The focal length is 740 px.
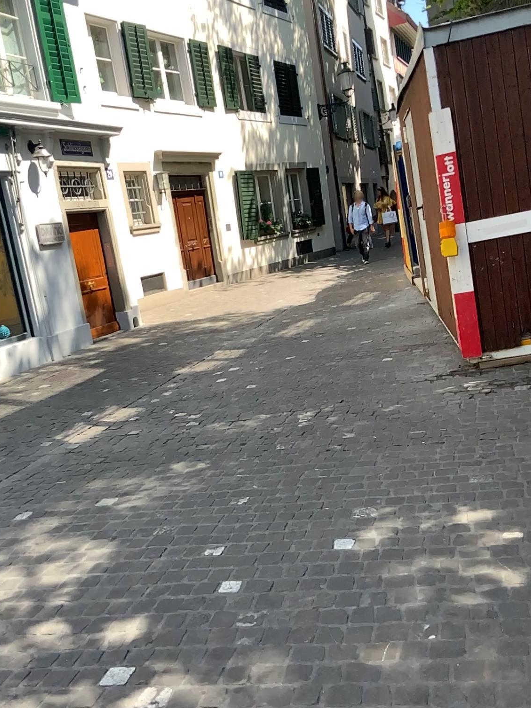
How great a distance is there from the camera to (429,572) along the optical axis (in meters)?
2.74

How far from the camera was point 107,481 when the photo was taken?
452 centimetres

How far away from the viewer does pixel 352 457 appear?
13.7 ft

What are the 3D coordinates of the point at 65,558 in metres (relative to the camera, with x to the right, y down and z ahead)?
(-0.94, 0.97, 3.49)

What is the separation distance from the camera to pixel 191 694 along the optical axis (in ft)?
7.48

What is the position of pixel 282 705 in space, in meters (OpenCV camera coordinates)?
(0.05, 1.02, 2.15)

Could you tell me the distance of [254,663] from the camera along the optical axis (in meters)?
2.38

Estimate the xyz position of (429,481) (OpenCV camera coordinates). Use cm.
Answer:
(79, 62, 360)

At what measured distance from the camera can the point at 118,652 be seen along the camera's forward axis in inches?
102

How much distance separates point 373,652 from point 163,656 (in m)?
0.72

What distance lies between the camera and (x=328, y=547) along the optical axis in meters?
3.10

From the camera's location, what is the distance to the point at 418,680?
2145mm

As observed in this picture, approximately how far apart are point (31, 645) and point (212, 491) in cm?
146

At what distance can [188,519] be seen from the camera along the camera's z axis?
3.69 metres
